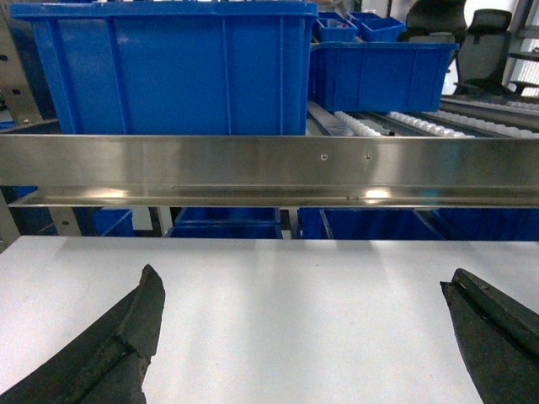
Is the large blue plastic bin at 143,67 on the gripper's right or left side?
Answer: That's left.
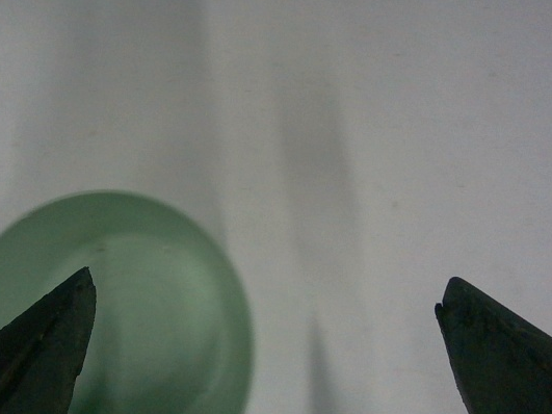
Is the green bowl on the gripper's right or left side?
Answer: That's left.
